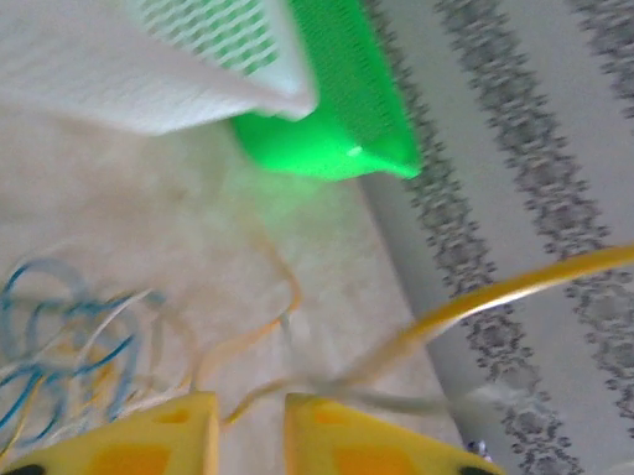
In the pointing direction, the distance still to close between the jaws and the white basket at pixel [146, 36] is 12.5 cm.
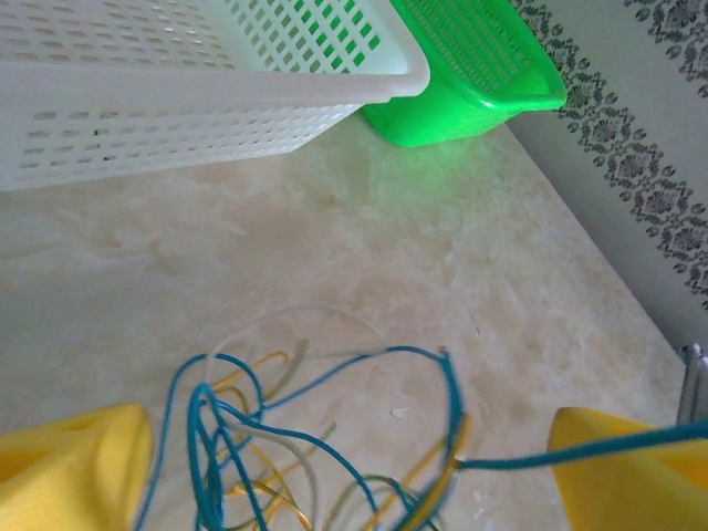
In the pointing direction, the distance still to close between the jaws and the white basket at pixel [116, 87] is 6.9 cm.
